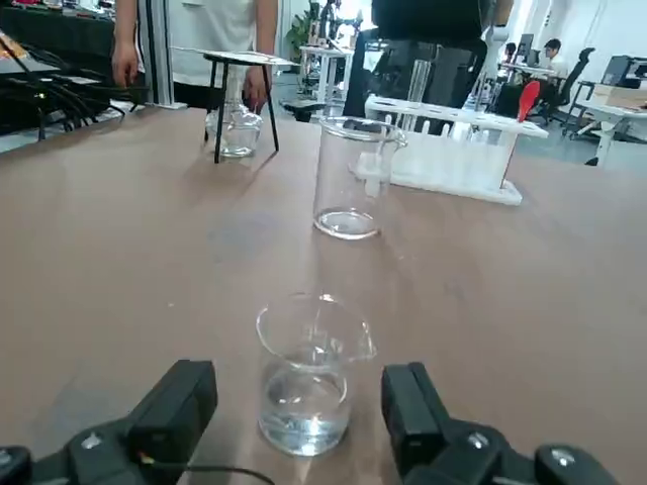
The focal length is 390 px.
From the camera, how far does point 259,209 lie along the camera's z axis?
1.328 feet

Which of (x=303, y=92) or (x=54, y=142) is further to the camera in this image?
(x=303, y=92)

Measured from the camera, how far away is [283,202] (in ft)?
1.406

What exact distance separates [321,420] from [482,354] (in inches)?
4.90

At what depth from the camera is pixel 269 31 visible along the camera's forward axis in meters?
1.066

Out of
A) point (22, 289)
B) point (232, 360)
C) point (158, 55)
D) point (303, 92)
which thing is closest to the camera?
point (232, 360)

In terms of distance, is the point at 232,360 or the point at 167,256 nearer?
the point at 232,360

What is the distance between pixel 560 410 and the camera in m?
0.217

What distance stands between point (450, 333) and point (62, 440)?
22.3 cm

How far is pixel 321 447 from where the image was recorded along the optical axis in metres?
0.180

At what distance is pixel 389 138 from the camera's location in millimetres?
328

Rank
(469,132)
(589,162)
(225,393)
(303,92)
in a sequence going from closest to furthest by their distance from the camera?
(225,393)
(469,132)
(589,162)
(303,92)

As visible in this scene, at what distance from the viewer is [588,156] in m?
4.393

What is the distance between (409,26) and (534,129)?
1095 mm

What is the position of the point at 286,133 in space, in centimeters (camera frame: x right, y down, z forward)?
(-7.2, -20.3, 70.2)

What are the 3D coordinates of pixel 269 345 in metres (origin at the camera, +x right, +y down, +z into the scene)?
(-0.034, 0.059, 0.234)

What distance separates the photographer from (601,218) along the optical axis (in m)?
0.507

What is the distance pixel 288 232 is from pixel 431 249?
0.445 ft

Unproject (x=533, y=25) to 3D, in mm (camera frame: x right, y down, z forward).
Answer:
(2685, -2876, 5036)

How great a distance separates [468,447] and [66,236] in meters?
0.336

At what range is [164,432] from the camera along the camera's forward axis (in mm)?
98

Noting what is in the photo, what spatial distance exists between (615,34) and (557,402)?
621.0 cm

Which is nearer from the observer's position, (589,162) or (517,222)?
(517,222)
